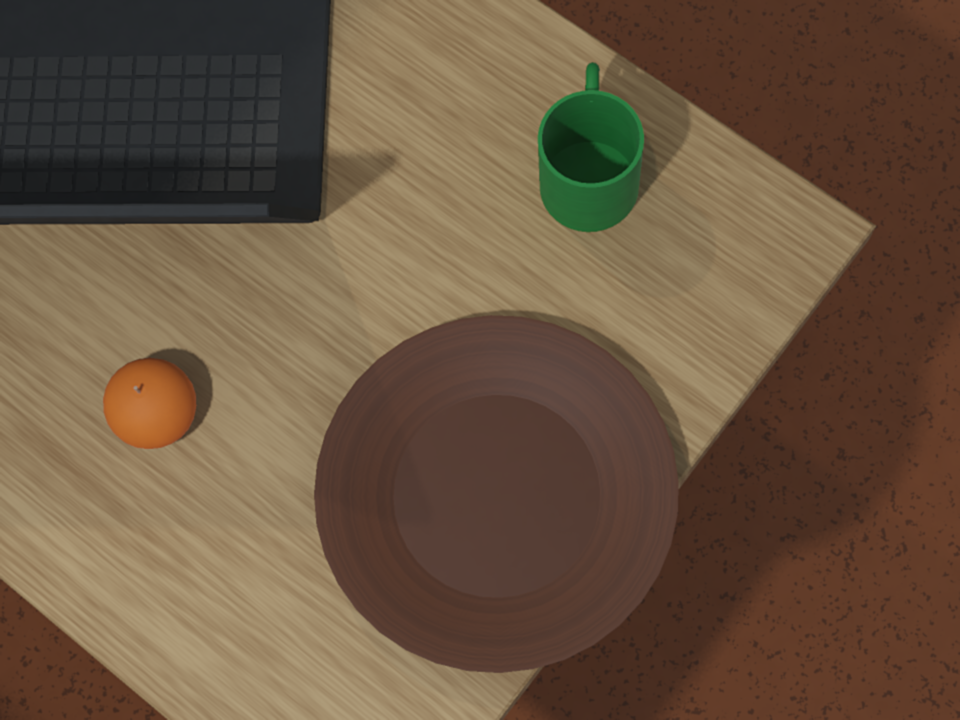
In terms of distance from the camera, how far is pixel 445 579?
3.656ft

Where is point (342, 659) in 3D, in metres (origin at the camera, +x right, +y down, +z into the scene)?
(-0.094, 0.204, 1.106)

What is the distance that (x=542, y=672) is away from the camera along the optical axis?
1.781 m

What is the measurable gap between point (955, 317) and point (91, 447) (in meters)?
1.099

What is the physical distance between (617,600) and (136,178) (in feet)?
1.543

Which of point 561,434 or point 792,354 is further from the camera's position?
point 792,354

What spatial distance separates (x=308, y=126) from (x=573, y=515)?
0.352 metres

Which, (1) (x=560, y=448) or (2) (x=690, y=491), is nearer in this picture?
(1) (x=560, y=448)

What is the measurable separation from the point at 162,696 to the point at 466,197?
41.6cm

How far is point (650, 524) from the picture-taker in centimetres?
110.4

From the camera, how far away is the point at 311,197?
119.4 cm

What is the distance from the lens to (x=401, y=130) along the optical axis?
1.219 m

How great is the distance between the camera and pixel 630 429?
44.37 inches

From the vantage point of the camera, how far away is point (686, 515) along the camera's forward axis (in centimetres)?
182.3

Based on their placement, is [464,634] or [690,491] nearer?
[464,634]

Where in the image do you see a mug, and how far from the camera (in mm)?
[589,154], 1201 mm

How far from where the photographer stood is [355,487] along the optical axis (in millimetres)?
1127

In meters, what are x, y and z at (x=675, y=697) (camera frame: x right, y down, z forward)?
(0.213, 0.367, 1.766)
